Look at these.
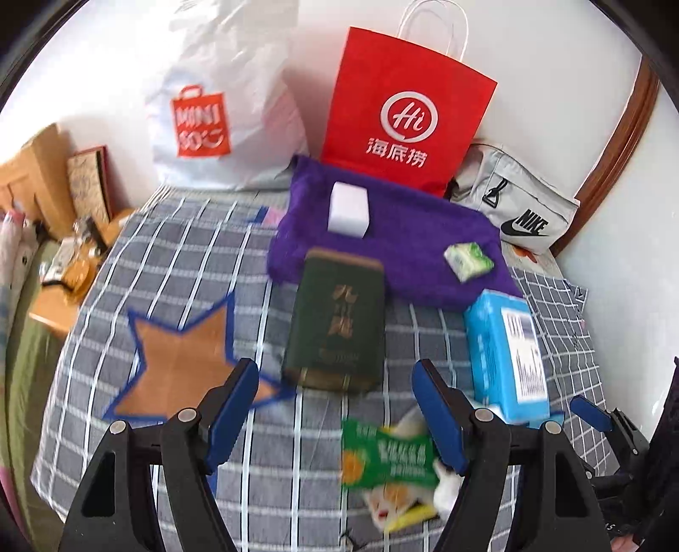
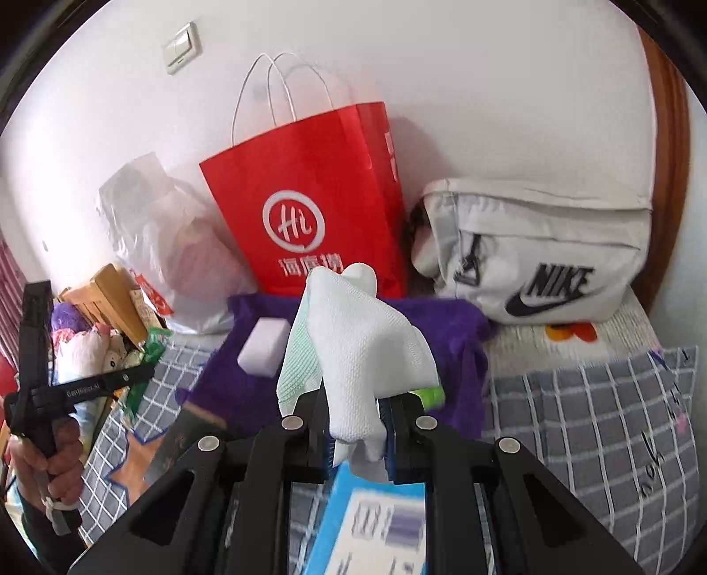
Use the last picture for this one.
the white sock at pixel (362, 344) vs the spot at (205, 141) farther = The spot at (205, 141).
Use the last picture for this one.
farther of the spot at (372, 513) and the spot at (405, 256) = The spot at (405, 256).
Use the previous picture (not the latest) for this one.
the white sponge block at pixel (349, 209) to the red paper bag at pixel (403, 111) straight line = 17cm.
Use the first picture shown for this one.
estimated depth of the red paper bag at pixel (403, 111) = 30cm.
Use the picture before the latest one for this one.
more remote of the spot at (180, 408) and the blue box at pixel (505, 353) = The blue box at pixel (505, 353).
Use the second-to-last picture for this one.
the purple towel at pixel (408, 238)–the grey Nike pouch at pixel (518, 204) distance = 25cm.
